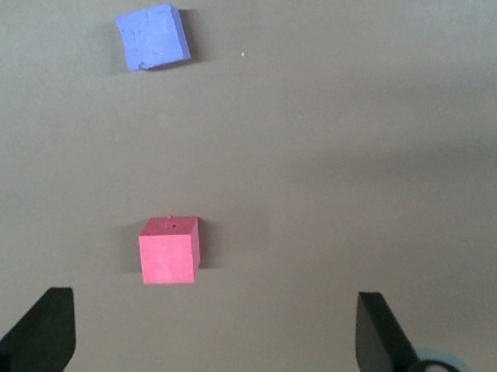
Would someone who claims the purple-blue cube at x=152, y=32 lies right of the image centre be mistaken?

yes

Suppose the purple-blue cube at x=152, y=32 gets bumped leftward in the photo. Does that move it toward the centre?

no

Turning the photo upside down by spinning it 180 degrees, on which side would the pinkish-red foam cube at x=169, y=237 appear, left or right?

right

